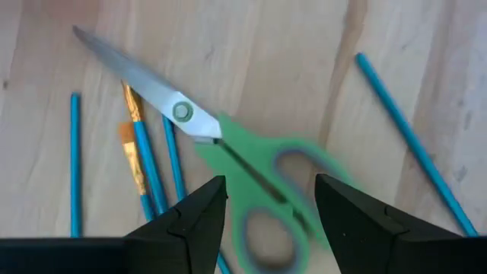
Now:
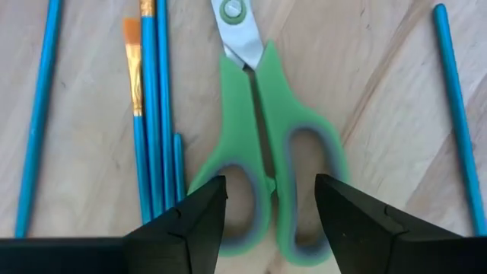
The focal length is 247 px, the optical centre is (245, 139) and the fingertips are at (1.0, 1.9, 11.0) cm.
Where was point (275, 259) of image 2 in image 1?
out of view
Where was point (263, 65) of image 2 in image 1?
[225, 131]
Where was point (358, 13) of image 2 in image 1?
[295, 79]
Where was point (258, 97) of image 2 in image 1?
[235, 154]
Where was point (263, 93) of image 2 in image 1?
[237, 150]
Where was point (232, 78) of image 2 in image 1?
[208, 152]
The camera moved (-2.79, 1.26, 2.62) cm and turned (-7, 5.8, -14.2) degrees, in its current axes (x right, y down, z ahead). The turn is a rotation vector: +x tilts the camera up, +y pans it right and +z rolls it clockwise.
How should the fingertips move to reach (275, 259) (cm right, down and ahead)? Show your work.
Match in image 1: out of view, so can't triangulate
Estimated depth ~ 13.2 cm
Right of the camera = (x - centre x) * depth / focal length = (275 - 245) * 13.2 / 247 = 1.6 cm
Down from the camera = (y - centre y) * depth / focal length = (259 - 139) * 13.2 / 247 = 6.4 cm
Offset = (right, down, depth) - fingertips = (1.6, 6.4, 13.2) - (1.0, 1.9, 11.0) = (0.6, 4.5, 2.2) cm
Between the fingers? no
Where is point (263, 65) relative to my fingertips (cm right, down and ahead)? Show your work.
Match in image 1: (225, 131)
Lens distortion: small
With the camera's turn undone = (225, 131) rotated by (7, -5.8, 14.2) degrees = (206, 93)
Disparity in x = 206 - 263 = -57 px
Pixels from centre = 206 - 245 = -39 px
Depth = (focal length * move right - pixels from centre * move ahead) / disparity = (247 * (-2.79) - (-39) * 2.62) / (-57) = (-689.13 - (-102.18)) / (-57) = -586.95 / (-57) = 10.3 cm
Right of the camera = (x - centre x) * depth / focal length = (263 - 245) * 10.3 / 247 = 0.8 cm
Down from the camera = (y - centre y) * depth / focal length = (65 - 139) * 10.3 / 247 = -3.1 cm
Offset = (right, down, depth) - fingertips = (0.8, -3.1, 10.3) - (1.0, 1.9, 11.0) = (-0.2, -5.0, -0.7) cm
Between the fingers? no
